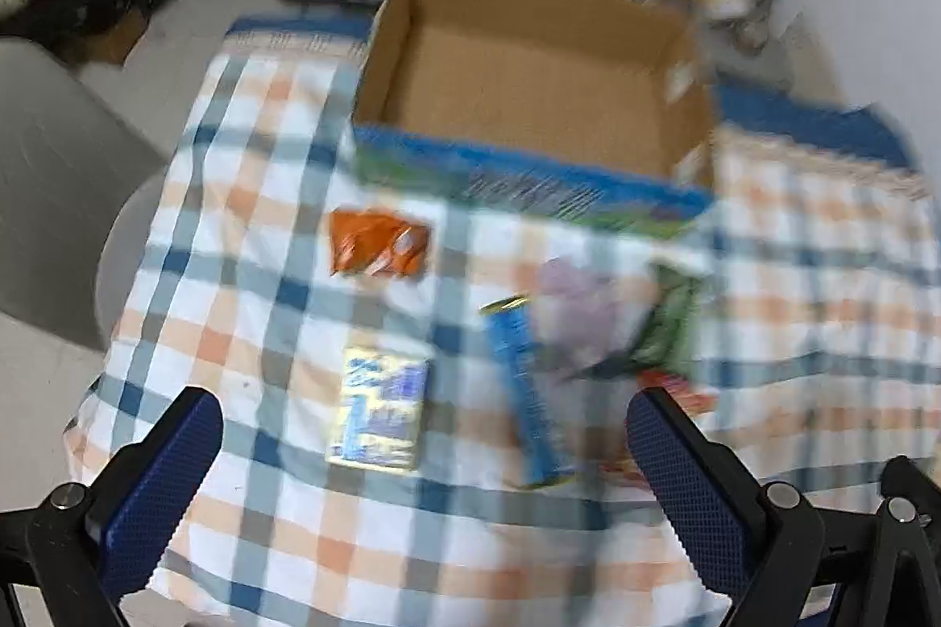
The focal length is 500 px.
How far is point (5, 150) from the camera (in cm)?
50.7
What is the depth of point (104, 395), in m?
0.384
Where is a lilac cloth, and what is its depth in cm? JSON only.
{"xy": [571, 303], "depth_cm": 43.4}
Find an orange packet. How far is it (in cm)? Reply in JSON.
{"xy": [379, 244], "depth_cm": 41.8}
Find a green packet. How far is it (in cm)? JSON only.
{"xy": [672, 323], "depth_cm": 39.9}
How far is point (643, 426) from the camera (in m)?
0.109
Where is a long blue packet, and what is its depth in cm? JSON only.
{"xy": [527, 391], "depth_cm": 39.1}
